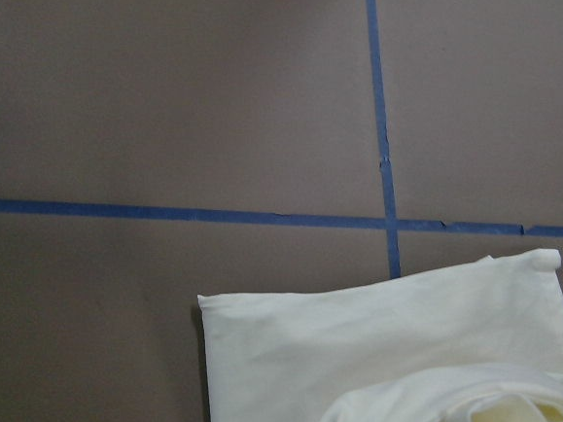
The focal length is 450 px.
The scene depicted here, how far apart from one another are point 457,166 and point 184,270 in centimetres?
24.2

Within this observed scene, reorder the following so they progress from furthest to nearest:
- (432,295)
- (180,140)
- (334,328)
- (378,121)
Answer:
(378,121) → (180,140) → (432,295) → (334,328)

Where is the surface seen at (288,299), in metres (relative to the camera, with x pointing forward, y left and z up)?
(0.320, -0.005, -0.063)

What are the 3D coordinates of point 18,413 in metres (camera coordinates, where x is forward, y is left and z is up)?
(0.288, 0.167, -0.129)

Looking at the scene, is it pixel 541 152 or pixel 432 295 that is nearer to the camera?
pixel 432 295

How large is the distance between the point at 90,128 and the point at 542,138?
388 mm

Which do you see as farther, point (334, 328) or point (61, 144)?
point (61, 144)

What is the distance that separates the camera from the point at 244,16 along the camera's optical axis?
0.412 metres

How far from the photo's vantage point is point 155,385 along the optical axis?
11.86 inches

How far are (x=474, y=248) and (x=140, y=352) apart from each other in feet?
0.866

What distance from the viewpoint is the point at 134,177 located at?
0.348 meters

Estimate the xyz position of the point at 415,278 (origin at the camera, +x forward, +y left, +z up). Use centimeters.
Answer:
(34.1, -10.2, -5.1)

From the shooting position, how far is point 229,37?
0.402 meters

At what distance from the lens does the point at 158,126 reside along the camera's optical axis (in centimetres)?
36.5

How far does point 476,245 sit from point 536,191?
0.081m

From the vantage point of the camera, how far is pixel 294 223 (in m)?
0.349

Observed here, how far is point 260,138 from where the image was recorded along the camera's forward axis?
371 mm

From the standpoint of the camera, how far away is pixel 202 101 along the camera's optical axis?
1.236 ft

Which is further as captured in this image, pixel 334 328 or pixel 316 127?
pixel 316 127

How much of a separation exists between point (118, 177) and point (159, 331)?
120 mm

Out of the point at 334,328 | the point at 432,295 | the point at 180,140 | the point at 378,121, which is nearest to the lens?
the point at 334,328

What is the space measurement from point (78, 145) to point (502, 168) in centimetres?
35.0

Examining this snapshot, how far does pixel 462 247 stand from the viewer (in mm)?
359
